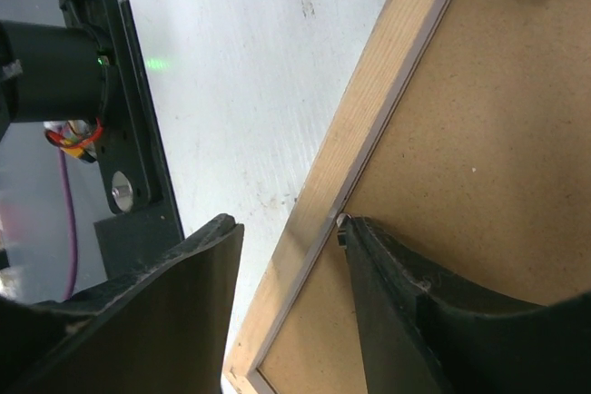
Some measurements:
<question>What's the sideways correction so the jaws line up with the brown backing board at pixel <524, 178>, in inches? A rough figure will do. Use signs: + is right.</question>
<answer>3</answer>
